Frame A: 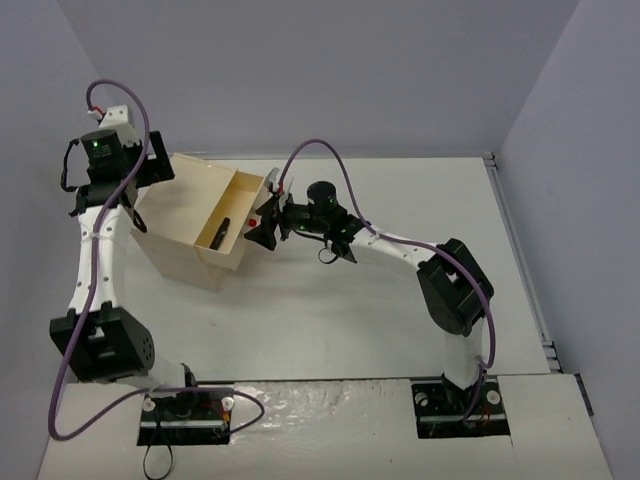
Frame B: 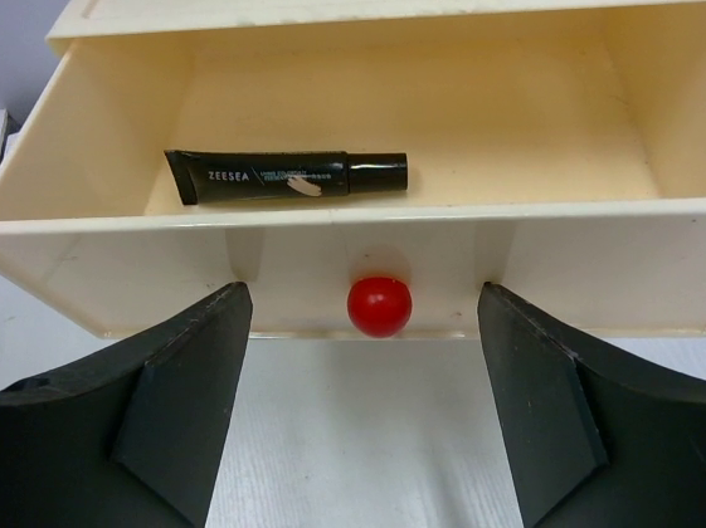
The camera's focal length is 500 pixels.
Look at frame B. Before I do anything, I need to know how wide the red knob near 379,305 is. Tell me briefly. A gripper closing on the red knob near 379,305 needs an opening of about 1.9 centimetres.
